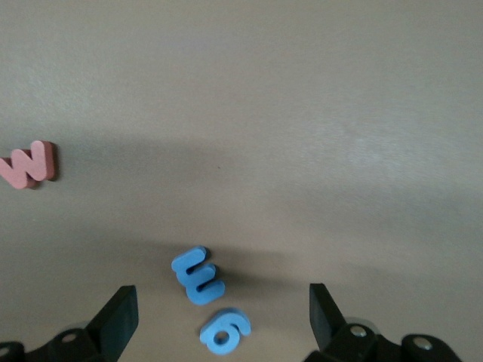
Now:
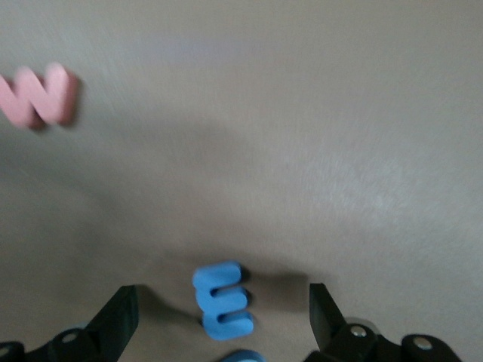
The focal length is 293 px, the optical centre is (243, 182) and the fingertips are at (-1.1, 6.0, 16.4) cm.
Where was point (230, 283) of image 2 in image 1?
[198, 262]
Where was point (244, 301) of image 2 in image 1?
[213, 273]
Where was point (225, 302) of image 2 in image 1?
[198, 276]
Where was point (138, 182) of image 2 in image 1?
[118, 206]
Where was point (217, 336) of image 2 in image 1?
[199, 302]
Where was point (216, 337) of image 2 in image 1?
[199, 303]
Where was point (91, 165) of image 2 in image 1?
[80, 202]
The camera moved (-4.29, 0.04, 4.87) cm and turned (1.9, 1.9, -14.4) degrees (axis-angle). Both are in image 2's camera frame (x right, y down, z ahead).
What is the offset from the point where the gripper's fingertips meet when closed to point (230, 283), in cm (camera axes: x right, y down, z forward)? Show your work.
In image 1: (198, 262)
Lens distortion: small
Corrected for the turn = (198, 262) rotated by (-1.9, -1.9, 14.4) degrees = (168, 258)
Shift in x = 168 - 230 = -62 px
Pixels from centre = 168 - 243 = -75 px
Depth = (focal length · move right - pixels from centre · move ahead) / shift = (293 · (-4.29) - (-75) · 4.87) / (-62) = (-1256.97 - (-365.25)) / (-62) = -891.72 / (-62) = 14.4 cm
Right of the camera = (x - centre x) · depth / focal length = (230 - 243) · 14.4 / 293 = -0.6 cm
Down from the camera = (y - centre y) · depth / focal length = (283 - 182) · 14.4 / 293 = 5.0 cm
Offset = (right, down, depth) - fingertips = (-0.6, 5.0, 14.4) - (-1.1, 6.0, 16.4) = (0.5, -1.0, -2.0) cm
Between the fingers? maybe
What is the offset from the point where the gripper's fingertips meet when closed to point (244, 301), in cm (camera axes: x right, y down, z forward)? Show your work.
In image 1: (213, 273)
Lens distortion: small
Corrected for the turn = (213, 273) rotated by (-1.9, -1.9, 14.4) degrees = (180, 272)
Shift in x = 180 - 244 = -64 px
Pixels from centre = 180 - 243 = -63 px
Depth = (focal length · move right - pixels from centre · move ahead) / shift = (293 · (-4.29) - (-63) · 4.87) / (-64) = (-1256.97 - (-306.81)) / (-64) = -950.16 / (-64) = 14.8 cm
Right of the camera = (x - centre x) · depth / focal length = (244 - 243) · 14.8 / 293 = 0.1 cm
Down from the camera = (y - centre y) · depth / focal length = (301 - 182) · 14.8 / 293 = 6.0 cm
Offset = (right, down, depth) - fingertips = (0.1, 6.0, 14.8) - (-1.1, 6.0, 16.4) = (1.2, 0.0, -1.6) cm
Between the fingers? yes
